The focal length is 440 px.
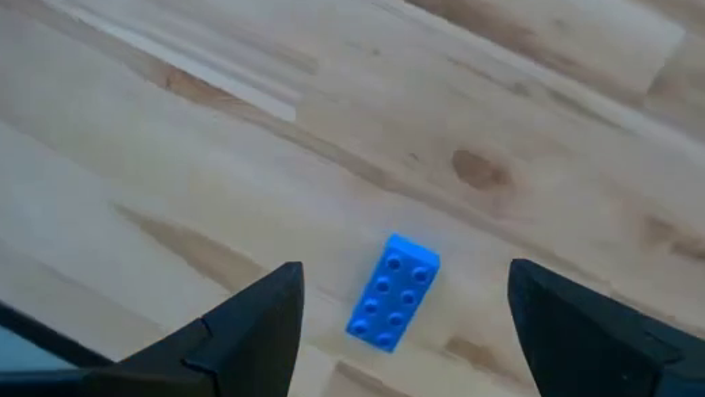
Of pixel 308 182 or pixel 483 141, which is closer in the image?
pixel 483 141

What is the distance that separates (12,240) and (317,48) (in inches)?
10.56

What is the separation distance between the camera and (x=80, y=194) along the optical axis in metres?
0.30

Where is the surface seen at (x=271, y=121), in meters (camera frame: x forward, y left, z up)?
(0.263, 0.047, 0.046)

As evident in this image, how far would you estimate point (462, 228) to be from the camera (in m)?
0.26

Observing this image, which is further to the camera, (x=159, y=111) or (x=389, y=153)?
(x=159, y=111)

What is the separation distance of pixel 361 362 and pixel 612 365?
0.24 meters

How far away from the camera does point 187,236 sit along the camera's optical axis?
29.4 cm

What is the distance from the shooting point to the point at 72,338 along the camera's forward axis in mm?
336

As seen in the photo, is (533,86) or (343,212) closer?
(533,86)

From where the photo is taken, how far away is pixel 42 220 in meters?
0.32

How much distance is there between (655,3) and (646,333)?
8.37 inches

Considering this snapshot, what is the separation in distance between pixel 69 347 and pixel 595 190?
383 millimetres

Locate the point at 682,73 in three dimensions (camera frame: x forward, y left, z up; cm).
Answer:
(21.4, -16.6, 6.3)

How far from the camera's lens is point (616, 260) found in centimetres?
24.2

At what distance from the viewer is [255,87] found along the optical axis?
0.853ft

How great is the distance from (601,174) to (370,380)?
0.627 ft

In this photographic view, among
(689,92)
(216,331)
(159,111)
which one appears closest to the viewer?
(216,331)

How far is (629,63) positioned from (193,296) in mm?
297

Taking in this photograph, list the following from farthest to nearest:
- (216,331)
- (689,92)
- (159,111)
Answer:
(159,111) > (689,92) > (216,331)

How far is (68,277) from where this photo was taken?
12.72 inches

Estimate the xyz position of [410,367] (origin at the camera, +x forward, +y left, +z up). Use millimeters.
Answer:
(283, -38, -110)

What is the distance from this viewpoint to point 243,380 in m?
0.07
